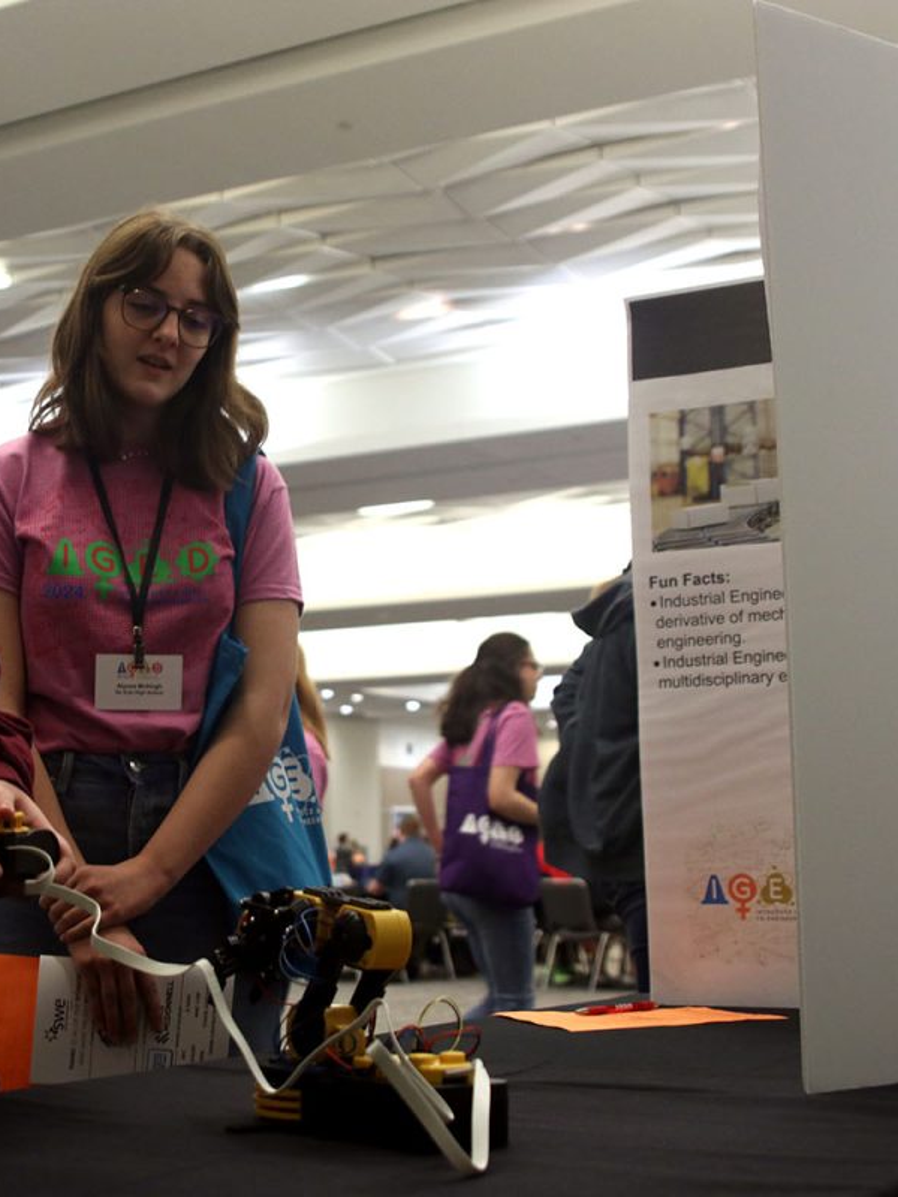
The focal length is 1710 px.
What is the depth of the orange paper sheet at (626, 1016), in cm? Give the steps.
Opposite edges: (500, 1016), (786, 1018)
Real size ≈ 26.7 cm
Apparent size = sqrt((786 - 500)^2 + (1018 - 1016)^2) = 286 px
Depth = focal length * real size / apparent size = 1710 * 26.7 / 286 = 159.6 cm
